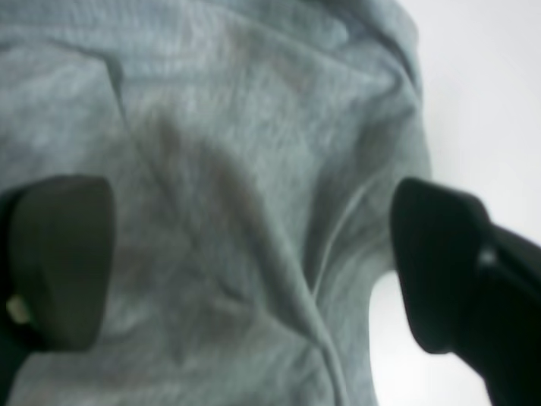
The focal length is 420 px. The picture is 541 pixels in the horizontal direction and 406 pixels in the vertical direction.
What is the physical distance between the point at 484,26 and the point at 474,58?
0.065 feet

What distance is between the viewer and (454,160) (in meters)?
0.224

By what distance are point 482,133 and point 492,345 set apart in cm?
18.7

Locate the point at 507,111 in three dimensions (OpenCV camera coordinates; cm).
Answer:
(12.7, -4.9, 23.4)

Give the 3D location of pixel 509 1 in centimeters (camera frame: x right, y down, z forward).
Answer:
(13.2, -11.1, 24.3)

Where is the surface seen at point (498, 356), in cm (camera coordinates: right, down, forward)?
(3.7, 2.5, 6.8)

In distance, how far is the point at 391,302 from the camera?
0.208m

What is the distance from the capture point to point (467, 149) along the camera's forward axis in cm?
22.6

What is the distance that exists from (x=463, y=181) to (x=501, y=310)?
0.558ft

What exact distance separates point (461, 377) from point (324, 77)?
0.165 metres

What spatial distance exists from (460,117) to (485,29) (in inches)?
2.07

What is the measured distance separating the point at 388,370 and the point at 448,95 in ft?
0.479

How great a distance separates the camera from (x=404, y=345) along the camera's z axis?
0.208m

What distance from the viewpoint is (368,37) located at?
0.175m

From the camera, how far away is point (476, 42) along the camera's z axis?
23.6 centimetres

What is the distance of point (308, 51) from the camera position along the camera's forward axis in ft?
0.548

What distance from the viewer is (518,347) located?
6.5 cm

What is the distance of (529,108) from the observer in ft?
0.776
